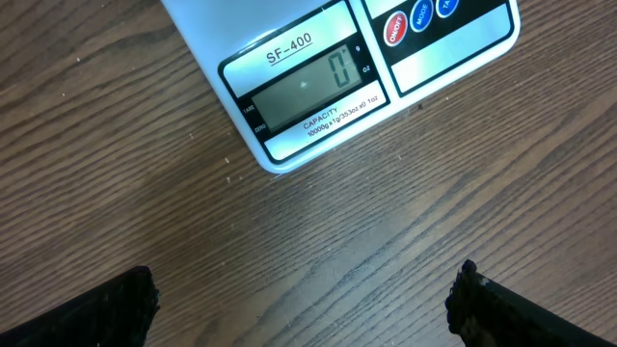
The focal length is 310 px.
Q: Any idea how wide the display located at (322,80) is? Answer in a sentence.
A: Edge to edge, the display located at (322,80) spans 0.8in.
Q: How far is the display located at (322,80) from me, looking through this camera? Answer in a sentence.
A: The camera's distance to the display located at (322,80) comes out to 5.9in.
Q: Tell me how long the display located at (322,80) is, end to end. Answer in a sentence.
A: The longest measurement of the display located at (322,80) is around 2.0in.
